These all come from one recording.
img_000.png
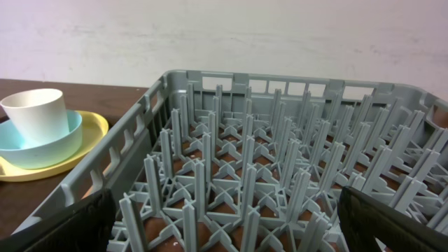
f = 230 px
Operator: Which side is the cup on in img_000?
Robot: left
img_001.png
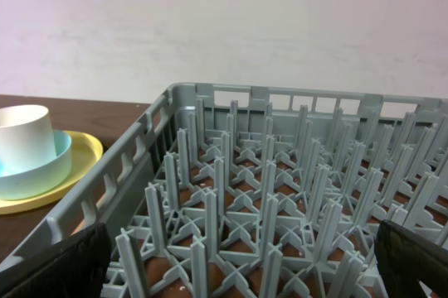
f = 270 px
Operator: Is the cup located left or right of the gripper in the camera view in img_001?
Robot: left
